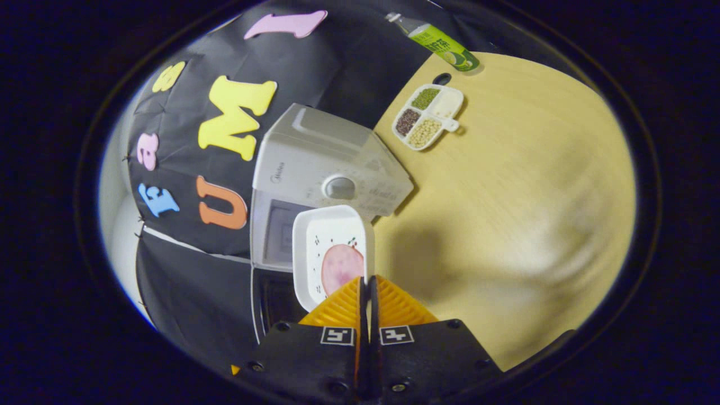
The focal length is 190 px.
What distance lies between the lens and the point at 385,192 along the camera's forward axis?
0.277 m

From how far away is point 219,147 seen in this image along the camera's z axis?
20.44 inches

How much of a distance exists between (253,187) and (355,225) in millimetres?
153

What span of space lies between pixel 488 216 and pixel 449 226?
6.2 centimetres

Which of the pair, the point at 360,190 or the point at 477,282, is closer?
the point at 477,282

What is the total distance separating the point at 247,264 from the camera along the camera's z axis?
0.729m

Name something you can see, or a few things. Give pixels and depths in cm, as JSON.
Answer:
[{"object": "microwave", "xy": [320, 169], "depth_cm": 21.5}]

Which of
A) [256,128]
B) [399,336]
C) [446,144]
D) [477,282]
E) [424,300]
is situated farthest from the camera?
[256,128]

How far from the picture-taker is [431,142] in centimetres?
27.4

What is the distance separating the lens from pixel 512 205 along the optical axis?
0.152 m

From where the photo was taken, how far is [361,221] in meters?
0.150

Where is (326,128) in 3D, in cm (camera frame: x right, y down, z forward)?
(-6.4, -15.5, 28.3)

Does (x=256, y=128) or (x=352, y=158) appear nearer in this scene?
(x=352, y=158)

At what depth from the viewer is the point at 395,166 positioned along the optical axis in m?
0.296

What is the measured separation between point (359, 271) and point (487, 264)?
0.492ft

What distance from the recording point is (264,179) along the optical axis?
205mm

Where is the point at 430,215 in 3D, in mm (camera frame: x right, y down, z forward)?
(105, 16, 264)

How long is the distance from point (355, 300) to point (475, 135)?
27.6 centimetres
